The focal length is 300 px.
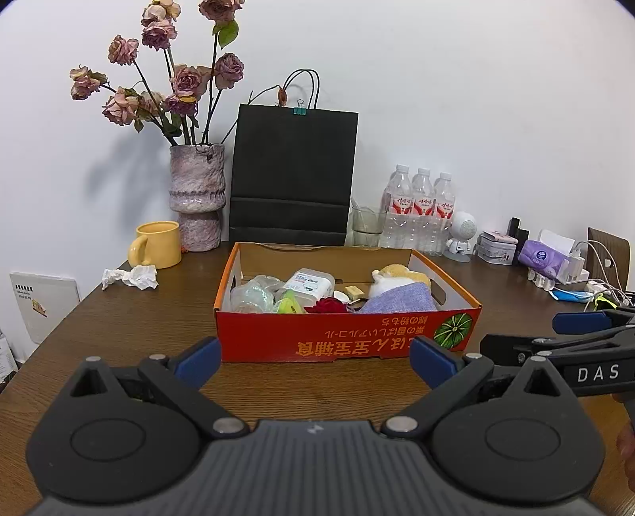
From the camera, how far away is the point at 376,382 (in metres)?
0.31

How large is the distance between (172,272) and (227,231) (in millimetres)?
217

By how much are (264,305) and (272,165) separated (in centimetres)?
33.9

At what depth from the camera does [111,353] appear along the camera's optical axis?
290 mm

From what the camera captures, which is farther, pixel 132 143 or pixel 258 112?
pixel 132 143

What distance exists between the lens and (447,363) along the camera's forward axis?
98mm

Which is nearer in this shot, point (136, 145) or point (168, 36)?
point (168, 36)

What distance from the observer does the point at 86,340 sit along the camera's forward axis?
0.30m

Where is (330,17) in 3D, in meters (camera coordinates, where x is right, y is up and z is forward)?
(0.035, 0.615, 0.542)

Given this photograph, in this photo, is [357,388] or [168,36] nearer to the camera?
[357,388]

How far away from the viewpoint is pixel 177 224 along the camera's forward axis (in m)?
0.56

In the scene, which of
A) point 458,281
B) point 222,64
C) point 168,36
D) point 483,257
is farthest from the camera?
point 483,257

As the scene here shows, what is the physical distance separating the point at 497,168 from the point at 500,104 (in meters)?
0.20

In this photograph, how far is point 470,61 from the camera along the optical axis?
599 millimetres

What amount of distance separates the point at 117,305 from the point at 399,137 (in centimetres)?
70.8

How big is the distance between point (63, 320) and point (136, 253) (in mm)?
187

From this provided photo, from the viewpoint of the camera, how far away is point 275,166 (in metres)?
0.57

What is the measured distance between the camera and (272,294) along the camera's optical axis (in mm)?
364

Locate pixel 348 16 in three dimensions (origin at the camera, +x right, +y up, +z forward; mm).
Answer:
(79, 623, 544)

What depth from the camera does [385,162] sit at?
698mm

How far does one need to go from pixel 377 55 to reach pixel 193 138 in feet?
1.58

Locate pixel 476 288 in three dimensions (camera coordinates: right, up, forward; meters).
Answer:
(0.346, -0.049, 0.574)

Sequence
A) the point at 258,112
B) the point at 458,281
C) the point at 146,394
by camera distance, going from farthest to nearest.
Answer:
the point at 458,281, the point at 258,112, the point at 146,394
